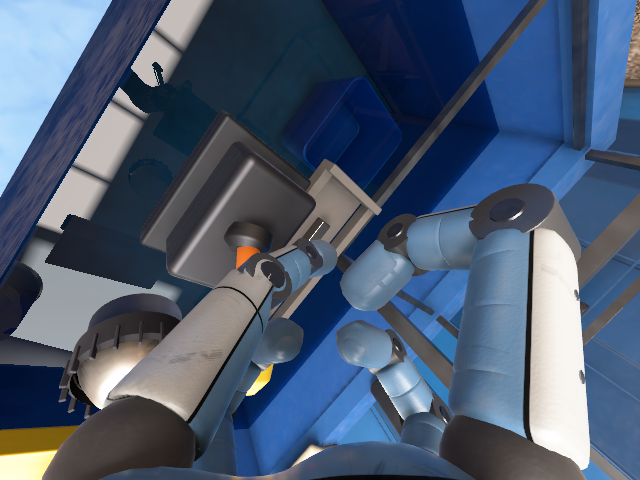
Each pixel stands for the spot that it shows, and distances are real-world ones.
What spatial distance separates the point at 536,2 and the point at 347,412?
1.036m

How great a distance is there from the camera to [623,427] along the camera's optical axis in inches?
33.38

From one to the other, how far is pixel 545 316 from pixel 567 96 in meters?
0.869

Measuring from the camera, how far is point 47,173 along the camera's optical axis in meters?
0.446

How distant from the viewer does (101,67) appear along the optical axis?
0.361 m

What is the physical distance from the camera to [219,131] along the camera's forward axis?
0.734 feet

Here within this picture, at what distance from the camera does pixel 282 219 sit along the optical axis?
0.747 feet

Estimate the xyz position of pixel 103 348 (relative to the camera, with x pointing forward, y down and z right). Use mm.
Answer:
(233, 97, -194)

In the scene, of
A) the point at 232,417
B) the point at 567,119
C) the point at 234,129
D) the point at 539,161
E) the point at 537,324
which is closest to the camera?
the point at 537,324

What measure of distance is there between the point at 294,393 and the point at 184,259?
0.981 meters

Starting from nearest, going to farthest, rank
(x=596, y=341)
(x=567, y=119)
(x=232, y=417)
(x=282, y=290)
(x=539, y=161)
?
1. (x=282, y=290)
2. (x=232, y=417)
3. (x=567, y=119)
4. (x=539, y=161)
5. (x=596, y=341)

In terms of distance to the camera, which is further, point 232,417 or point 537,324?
point 232,417

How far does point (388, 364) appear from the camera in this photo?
0.118 metres

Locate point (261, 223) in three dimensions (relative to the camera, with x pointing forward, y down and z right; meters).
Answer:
(0.220, -0.014, -0.049)

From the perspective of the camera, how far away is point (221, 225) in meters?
0.204

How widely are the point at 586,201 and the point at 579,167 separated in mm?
620

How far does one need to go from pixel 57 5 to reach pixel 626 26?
0.885 m

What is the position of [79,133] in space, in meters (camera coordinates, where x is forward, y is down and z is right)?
(0.521, -0.213, -0.482)

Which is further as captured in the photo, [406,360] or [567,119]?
[567,119]

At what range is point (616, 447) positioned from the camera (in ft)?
2.760

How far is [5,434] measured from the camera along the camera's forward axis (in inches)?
11.70

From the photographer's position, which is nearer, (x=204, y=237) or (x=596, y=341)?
(x=204, y=237)

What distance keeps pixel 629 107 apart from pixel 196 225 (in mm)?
1886
